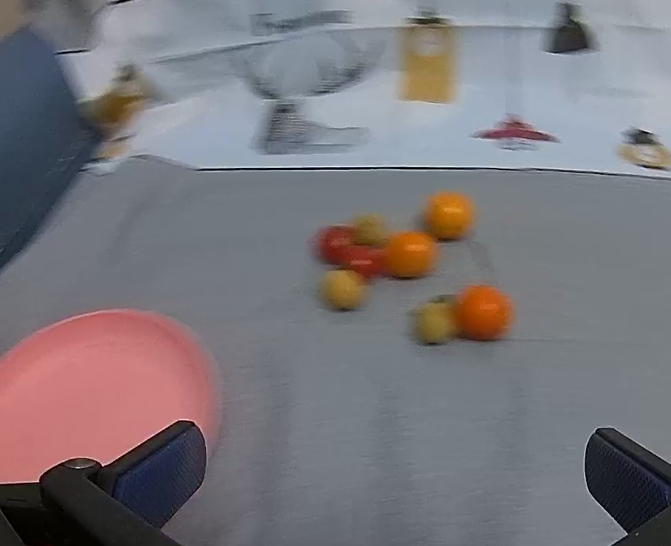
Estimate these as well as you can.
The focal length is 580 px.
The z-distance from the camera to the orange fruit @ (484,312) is 37.0 cm.
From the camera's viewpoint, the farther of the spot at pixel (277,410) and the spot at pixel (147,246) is the spot at pixel (147,246).
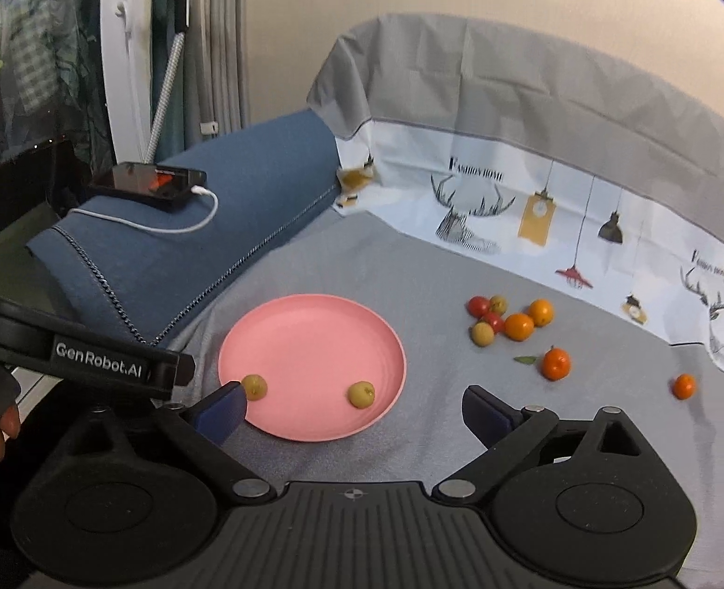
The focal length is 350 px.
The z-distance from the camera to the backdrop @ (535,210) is 63.1 cm.
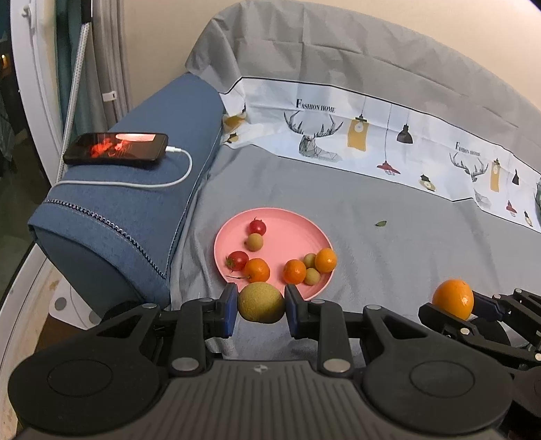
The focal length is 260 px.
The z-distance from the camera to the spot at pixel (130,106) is 91.6 cm.
